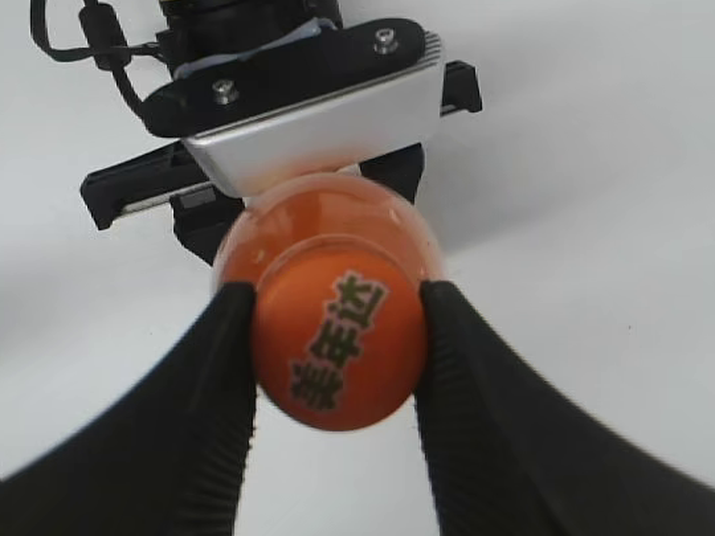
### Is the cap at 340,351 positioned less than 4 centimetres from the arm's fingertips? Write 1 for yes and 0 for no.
1

